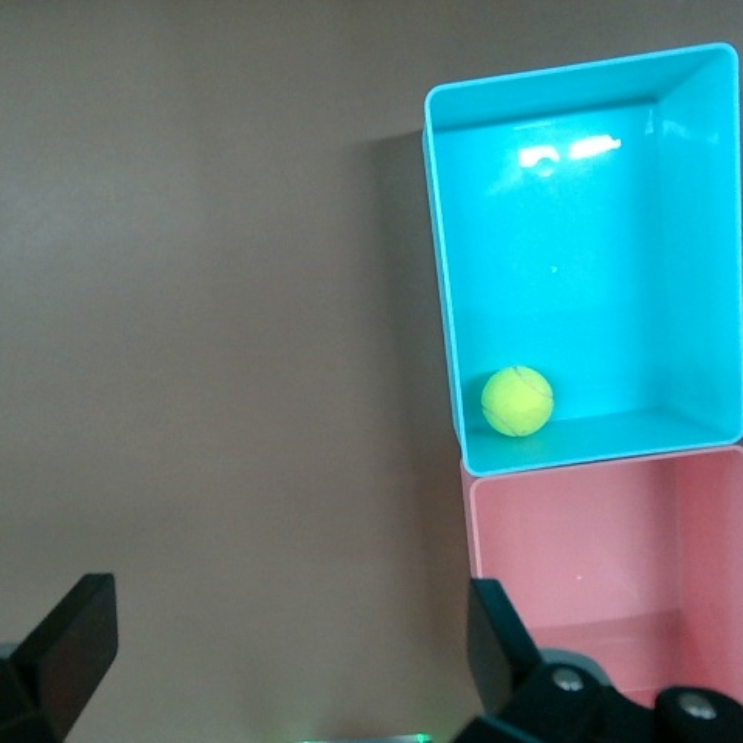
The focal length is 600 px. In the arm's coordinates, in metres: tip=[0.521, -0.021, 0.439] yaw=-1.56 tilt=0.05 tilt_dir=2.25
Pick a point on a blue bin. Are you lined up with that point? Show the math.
Blue bin: pixel (440, 246)
Going straight down, the gripper lands at: (337, 369)
Gap right in the image ≈ 0.088 m
Gap up in the image ≈ 0.115 m
Image right, in the arm's axes = (cos(yaw), sin(yaw)) = (cos(-1.56), sin(-1.56)) = (0.011, -1.000)
Image up, in the arm's axes = (-sin(yaw), cos(yaw)) = (1.000, 0.011)
Move = gap right × image right + gap up × image up = 0.088 × (0.011, -1.000) + 0.115 × (1.000, 0.011) = (0.116, -0.087) m
Goal = tip + move = (0.521, -0.021) + (0.116, -0.087) = (0.637, -0.108) m
Length of the move = √(0.116² + (-0.087)²) = 0.145 m
Lined up (within 0.02 m)? 0.145 ≥ 0.02, so no
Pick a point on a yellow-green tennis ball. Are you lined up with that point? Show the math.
Yellow-green tennis ball: pixel (517, 398)
Going straight down, the gripper lands at: (337, 369)
Gap right in the image ≈ 0.167 m
Gap up in the image ≈ -0.020 m
Image right, in the arm's axes = (cos(yaw), sin(yaw)) = (cos(-1.56), sin(-1.56)) = (0.011, -1.000)
Image up, in the arm's axes = (-sin(yaw), cos(yaw)) = (1.000, 0.011)
Move = gap right × image right + gap up × image up = 0.167 × (0.011, -1.000) + (-0.020) × (1.000, 0.011) = (-0.018, -0.167) m
Goal = tip + move = (0.521, -0.021) + (-0.018, -0.167) = (0.503, -0.188) m
Length of the move = √((-0.018)² + (-0.167)²) = 0.168 m
Lined up (within 0.02 m)? 0.168 ≥ 0.02, so no
